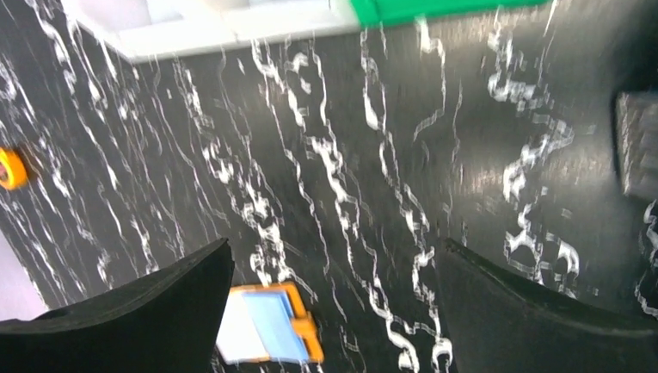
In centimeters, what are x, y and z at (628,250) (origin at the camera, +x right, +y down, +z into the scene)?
(22.1, 4.7, 26.5)

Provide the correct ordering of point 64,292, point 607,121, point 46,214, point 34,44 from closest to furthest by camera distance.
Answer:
point 607,121 → point 34,44 → point 46,214 → point 64,292

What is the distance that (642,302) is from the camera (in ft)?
0.893

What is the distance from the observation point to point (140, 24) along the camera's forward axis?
36.4 centimetres

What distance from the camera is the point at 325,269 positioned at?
0.394 metres

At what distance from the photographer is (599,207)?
265 mm

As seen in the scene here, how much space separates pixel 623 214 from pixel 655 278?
0.055m

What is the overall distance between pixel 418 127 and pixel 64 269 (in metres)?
0.651

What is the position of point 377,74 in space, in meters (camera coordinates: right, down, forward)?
(0.039, -0.091, 0.305)

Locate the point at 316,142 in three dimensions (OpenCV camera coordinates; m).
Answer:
(-0.012, -0.040, 0.349)

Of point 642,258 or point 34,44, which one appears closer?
point 642,258

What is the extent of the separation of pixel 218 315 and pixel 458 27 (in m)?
0.250

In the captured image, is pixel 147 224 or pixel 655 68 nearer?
pixel 655 68

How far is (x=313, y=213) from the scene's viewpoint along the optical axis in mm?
376

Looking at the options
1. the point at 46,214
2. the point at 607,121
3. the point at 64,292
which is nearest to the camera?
the point at 607,121

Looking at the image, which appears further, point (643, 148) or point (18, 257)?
point (18, 257)

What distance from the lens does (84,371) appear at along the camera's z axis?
62 millimetres

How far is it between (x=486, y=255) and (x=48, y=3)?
545 mm

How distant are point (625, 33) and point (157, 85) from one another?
41.2cm

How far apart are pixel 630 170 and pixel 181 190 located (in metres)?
0.430

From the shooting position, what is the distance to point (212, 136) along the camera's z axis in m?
0.400

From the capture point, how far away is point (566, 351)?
0.062 m

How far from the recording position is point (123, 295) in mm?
87
